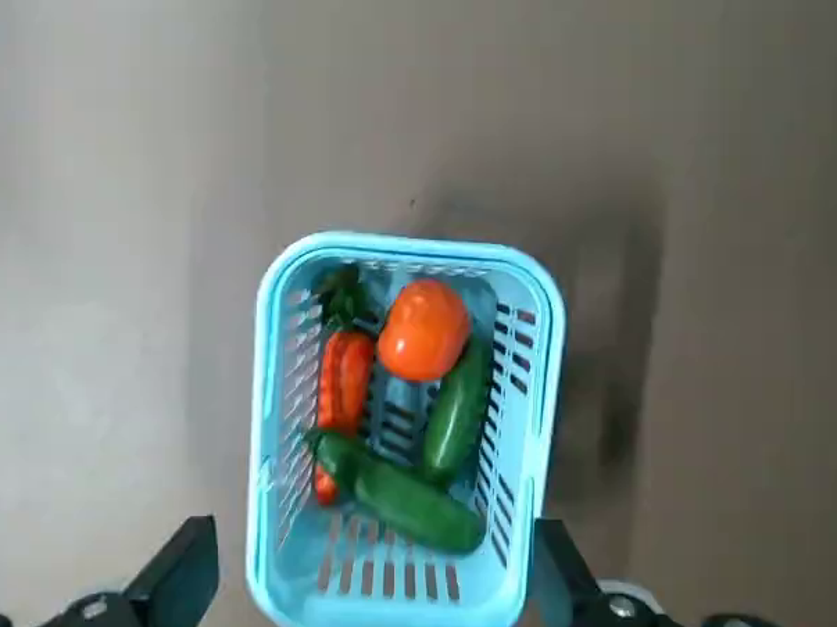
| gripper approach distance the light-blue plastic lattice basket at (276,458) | 21.5 centimetres |
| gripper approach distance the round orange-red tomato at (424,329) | 26.8 centimetres |
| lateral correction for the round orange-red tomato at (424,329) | right |
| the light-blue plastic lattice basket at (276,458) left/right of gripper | left |
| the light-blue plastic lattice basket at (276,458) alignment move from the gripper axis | left by 8.4 centimetres / down by 5.7 centimetres |
